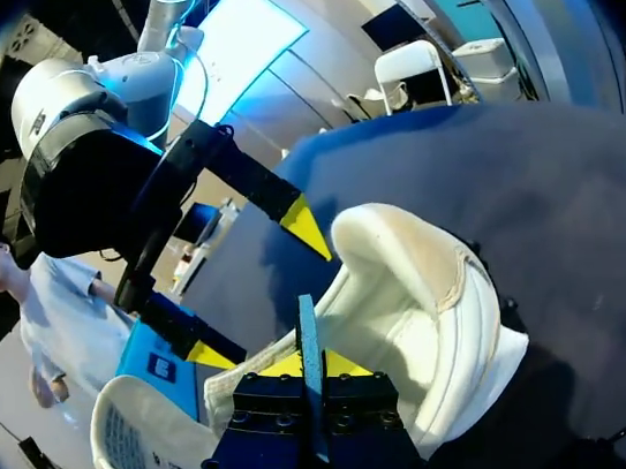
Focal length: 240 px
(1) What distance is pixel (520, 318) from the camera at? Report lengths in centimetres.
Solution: Approx. 10.3 centimetres
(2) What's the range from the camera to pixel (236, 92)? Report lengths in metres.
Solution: Approx. 1.509 metres
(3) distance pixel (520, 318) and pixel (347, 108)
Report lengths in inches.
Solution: Approx. 80.2 inches
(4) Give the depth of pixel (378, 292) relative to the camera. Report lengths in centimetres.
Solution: Approx. 11.7 centimetres
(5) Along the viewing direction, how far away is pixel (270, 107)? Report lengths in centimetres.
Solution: Approx. 185.2 centimetres
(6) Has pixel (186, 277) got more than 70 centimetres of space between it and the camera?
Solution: Yes
